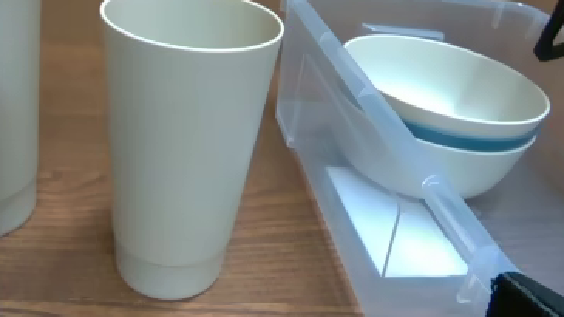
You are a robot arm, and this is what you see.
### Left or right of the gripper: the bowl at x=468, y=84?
It's right for the bowl at x=468, y=84.

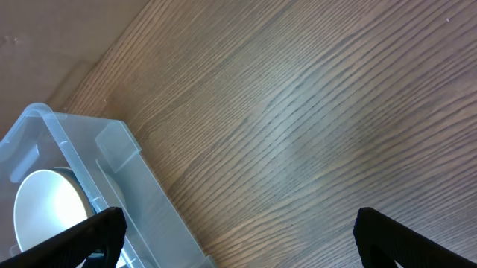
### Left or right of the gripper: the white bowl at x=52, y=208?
It's left for the white bowl at x=52, y=208.

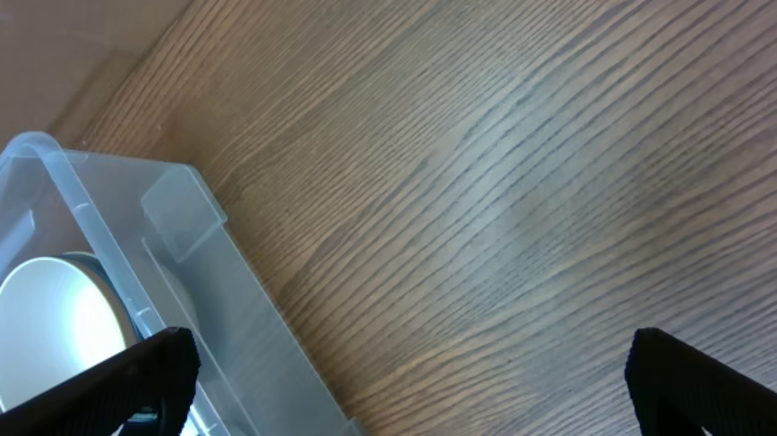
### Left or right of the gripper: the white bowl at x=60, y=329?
It's left for the white bowl at x=60, y=329.

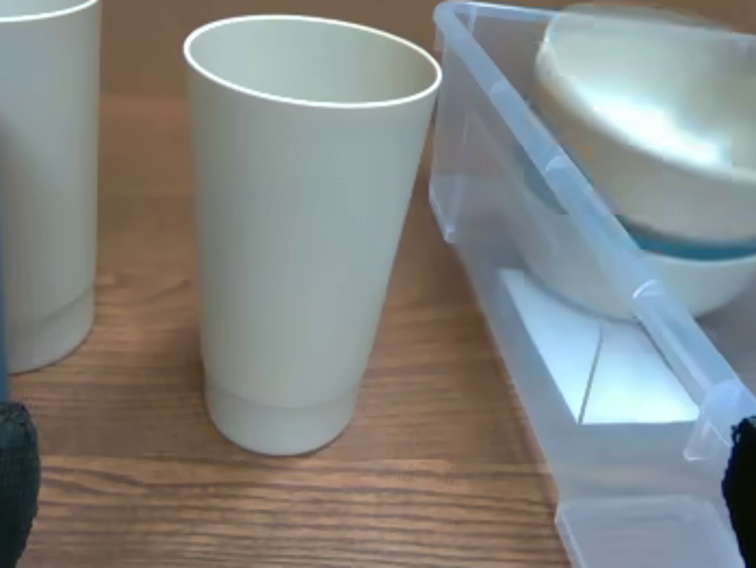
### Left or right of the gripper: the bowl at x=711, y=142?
It's right for the bowl at x=711, y=142.

